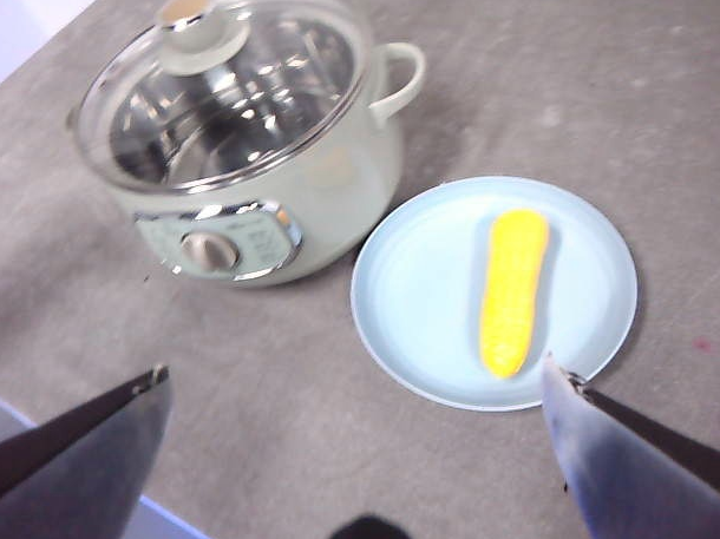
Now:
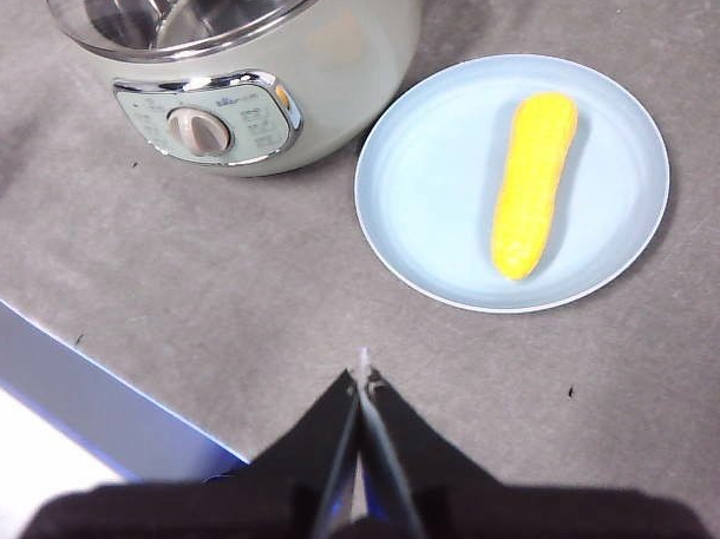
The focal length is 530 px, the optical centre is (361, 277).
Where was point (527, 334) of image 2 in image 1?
[519, 430]
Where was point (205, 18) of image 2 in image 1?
[214, 151]
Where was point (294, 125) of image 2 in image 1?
[295, 243]
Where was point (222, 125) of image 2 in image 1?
[231, 245]
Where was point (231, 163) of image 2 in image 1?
[238, 277]
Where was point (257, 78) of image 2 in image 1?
[264, 205]
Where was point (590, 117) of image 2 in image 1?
[561, 228]
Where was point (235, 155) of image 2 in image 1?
[242, 270]
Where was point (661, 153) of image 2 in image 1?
[627, 260]
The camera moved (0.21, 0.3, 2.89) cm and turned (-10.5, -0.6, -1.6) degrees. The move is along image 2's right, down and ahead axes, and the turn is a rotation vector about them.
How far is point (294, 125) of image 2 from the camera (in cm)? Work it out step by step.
In image 1: (295, 243)
Lens distortion: small
With the camera's turn undone = (295, 243) rotated by (10.5, 0.6, 1.6) degrees = (301, 141)
Shift in y = 141 − 125 = 16 px
Pixels from centre = 141 − 277 = -136 px
Depth = (focal length × move down − pixels from centre × move ahead) ÷ shift = (530 × 0.3 − (-136) × 2.89) ÷ 16 = (159 − (-393.04)) ÷ 16 = 552.04 ÷ 16 = 34.5 cm
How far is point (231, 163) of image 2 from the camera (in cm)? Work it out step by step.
In image 1: (238, 277)
Lens distortion: small
With the camera's turn undone = (238, 277) rotated by (10.5, 0.6, 1.6) degrees = (243, 175)
Shift in x = 243 − 231 = 12 px
Pixels from centre = 243 − 361 = -118 px
Depth = (focal length × move right − pixels from centre × move ahead) ÷ shift = (530 × 0.21 − (-118) × 2.89) ÷ 12 = (111.3 − (-341.02)) ÷ 12 = 452.32 ÷ 12 = 37.7 cm
